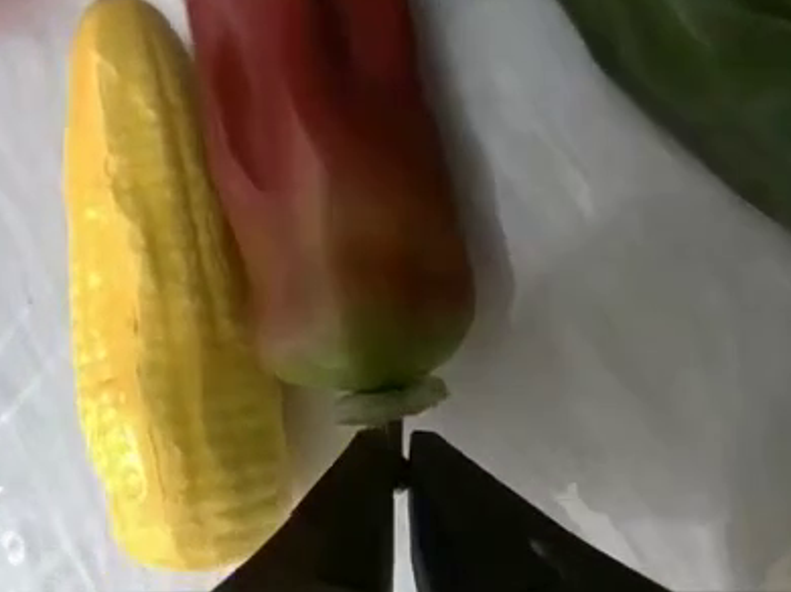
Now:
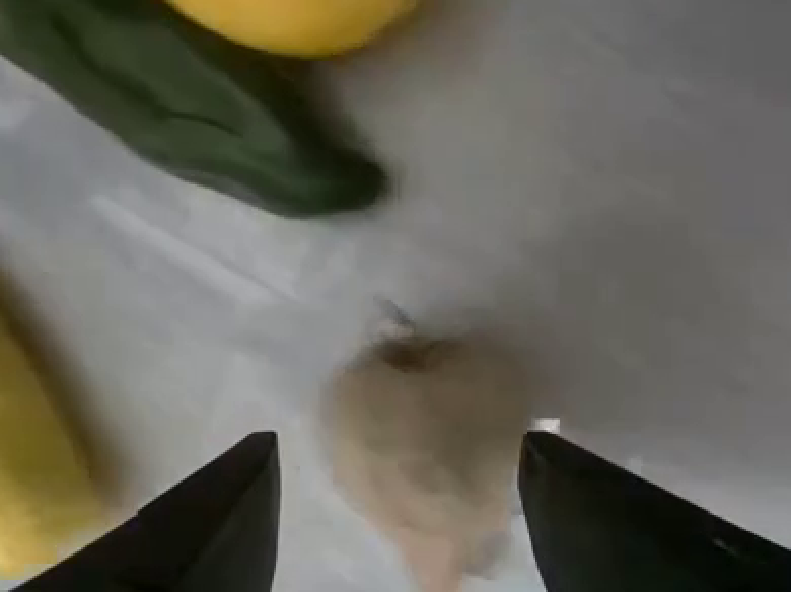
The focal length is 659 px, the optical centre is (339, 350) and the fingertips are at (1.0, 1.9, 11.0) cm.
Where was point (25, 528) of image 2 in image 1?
[215, 534]
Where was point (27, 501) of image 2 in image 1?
[229, 499]
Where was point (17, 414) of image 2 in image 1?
[240, 361]
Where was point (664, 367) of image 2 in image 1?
out of view
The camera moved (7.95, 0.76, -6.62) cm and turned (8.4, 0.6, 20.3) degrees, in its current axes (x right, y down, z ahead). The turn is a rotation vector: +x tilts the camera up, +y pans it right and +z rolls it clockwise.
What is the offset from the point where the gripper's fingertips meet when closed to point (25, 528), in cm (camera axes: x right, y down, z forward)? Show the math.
In image 1: (215, 534)
Lens distortion: small
Corrected for the turn = (215, 534) rotated by (-8.4, -0.6, -20.3) degrees = (294, 677)
Parallax in x = 294 − 25 = 269 px
Pixels from centre = 294 − 339 = -45 px
Depth = (focal length × move right − pixels from centre × move ahead) ÷ parallax = (659 × 7.95 − (-45) × (-6.62)) ÷ 269 = (5239.05 − 297.9) ÷ 269 = 4941.15 ÷ 269 = 18.4 cm
Right of the camera = (x − centre x) × depth ÷ focal length = (25 − 339) × 18.4 ÷ 659 = -8.8 cm
Down from the camera = (y − centre y) × depth ÷ focal length = (528 − 350) × 18.4 ÷ 659 = 5.0 cm
From the fingertips = (right, down, depth) − fingertips = (-8.8, 5.0, 18.4) − (1.0, 1.9, 11.0) = (-9.8, 3.1, 7.4) cm
Is that point where the fingertips would close? no
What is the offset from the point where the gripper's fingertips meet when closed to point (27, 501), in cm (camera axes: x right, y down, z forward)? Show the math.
In image 1: (229, 499)
Lens distortion: small
Corrected for the turn = (229, 499) rotated by (-8.4, -0.6, -20.3) degrees = (296, 635)
Parallax in x = 296 − 27 = 269 px
Pixels from centre = 296 − 339 = -43 px
Depth = (focal length × move right − pixels from centre × move ahead) ÷ parallax = (659 × 7.95 − (-43) × (-6.62)) ÷ 269 = (5239.05 − 284.66) ÷ 269 = 4954.39 ÷ 269 = 18.4 cm
Right of the camera = (x − centre x) × depth ÷ focal length = (27 − 339) × 18.4 ÷ 659 = -8.7 cm
Down from the camera = (y − centre y) × depth ÷ focal length = (501 − 350) × 18.4 ÷ 659 = 4.2 cm
From the fingertips = (right, down, depth) − fingertips = (-8.7, 4.2, 18.4) − (1.0, 1.9, 11.0) = (-9.7, 2.3, 7.4) cm
Is that point where the fingertips would close? no
